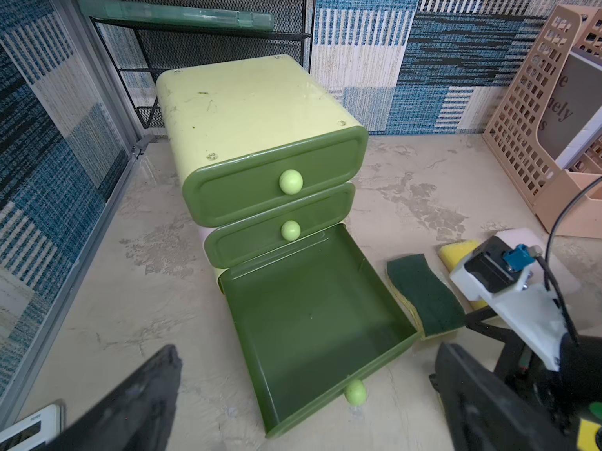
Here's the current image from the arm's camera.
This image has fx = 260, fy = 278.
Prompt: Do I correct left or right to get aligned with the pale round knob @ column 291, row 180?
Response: left

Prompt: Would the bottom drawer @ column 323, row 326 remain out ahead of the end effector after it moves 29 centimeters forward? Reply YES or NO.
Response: NO

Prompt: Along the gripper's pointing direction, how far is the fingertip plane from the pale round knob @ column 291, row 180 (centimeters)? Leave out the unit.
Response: 19.2

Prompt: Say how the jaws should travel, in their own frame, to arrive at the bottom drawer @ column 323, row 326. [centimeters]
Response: right by 1.4, then down by 20.9, then forward by 19.2

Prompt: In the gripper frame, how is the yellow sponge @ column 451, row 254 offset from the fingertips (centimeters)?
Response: right by 23.2, then down by 17.2, then forward by 29.8

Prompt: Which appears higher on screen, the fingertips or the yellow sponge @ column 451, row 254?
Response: the yellow sponge @ column 451, row 254

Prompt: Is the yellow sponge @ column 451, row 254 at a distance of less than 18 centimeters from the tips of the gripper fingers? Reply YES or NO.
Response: NO

